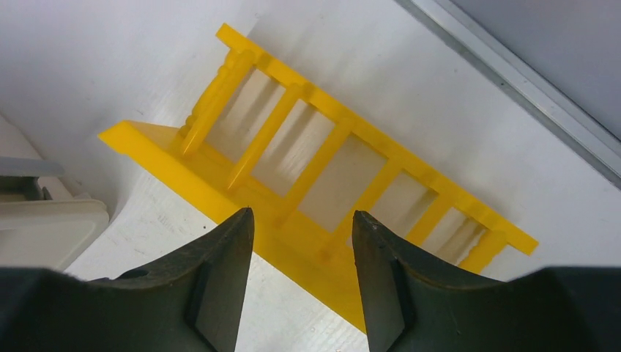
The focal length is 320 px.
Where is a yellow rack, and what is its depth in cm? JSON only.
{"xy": [309, 253], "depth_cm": 16.6}
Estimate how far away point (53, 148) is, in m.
0.254
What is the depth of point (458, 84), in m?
0.215
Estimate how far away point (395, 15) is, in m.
0.215
